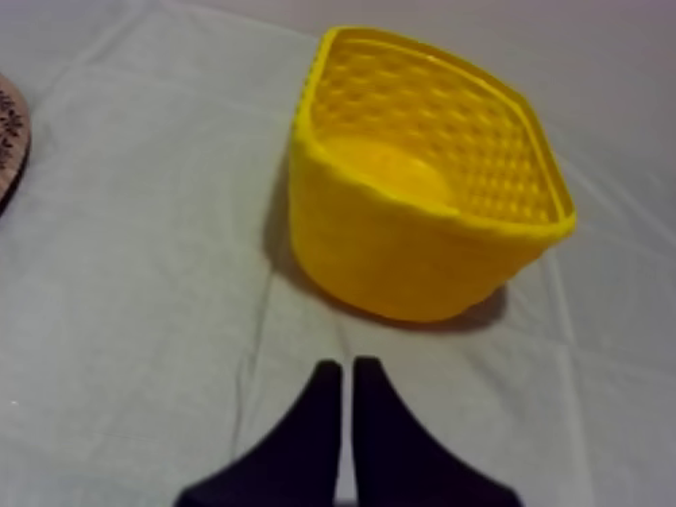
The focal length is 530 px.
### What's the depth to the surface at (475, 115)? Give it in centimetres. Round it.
About 42cm.

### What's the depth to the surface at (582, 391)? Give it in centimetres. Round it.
About 34cm.

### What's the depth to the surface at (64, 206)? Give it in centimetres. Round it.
About 33cm.

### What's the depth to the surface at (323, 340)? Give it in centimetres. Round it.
About 32cm.

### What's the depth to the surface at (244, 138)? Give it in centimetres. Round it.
About 43cm.

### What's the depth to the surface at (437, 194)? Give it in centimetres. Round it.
About 44cm.

